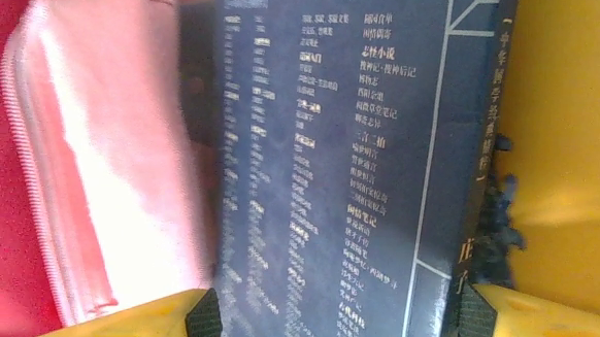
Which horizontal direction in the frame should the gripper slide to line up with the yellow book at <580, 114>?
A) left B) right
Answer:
B) right
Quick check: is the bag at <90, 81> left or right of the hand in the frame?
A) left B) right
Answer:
A) left
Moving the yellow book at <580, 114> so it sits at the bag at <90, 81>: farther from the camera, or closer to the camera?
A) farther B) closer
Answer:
A) farther
